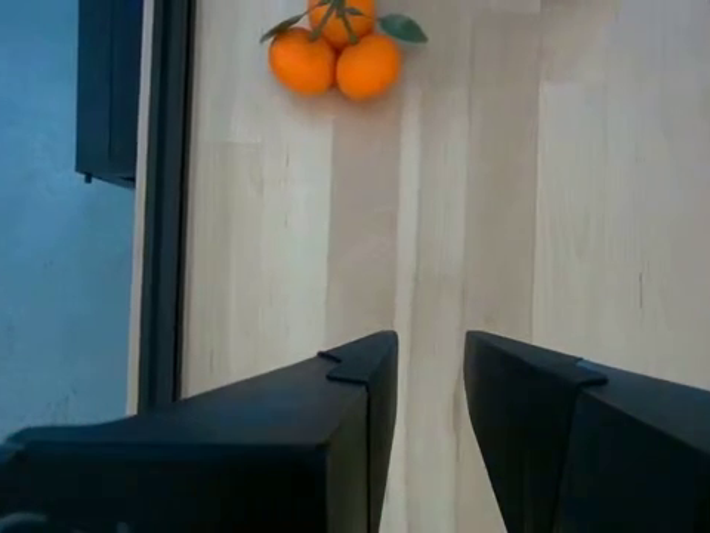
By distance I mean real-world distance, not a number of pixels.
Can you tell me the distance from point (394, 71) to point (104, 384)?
1.15 metres

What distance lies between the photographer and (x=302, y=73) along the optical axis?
309 millimetres

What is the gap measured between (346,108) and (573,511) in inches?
12.30

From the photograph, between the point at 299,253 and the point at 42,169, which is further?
the point at 42,169

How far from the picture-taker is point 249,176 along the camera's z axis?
341 mm

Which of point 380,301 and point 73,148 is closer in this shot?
point 380,301

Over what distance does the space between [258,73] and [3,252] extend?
3.921 feet

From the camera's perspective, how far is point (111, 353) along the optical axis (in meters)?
1.19

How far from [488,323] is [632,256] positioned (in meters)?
0.11

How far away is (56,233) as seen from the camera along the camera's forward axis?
4.002ft

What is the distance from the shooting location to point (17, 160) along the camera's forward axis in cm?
124.2

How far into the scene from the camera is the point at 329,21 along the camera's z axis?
0.30 m

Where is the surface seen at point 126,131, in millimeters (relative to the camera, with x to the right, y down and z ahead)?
(-348, -207, 759)

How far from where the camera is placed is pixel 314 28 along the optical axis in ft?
1.01

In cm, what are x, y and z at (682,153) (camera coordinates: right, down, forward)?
(22.3, -7.7, 30.9)

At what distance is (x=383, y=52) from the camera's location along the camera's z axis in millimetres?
303

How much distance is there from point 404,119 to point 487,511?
0.27 metres

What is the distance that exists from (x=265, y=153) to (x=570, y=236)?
0.22m

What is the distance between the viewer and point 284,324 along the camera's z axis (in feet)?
1.09

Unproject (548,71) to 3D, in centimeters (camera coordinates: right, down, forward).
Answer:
(13.4, -13.5, 32.2)

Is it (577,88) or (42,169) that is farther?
(42,169)
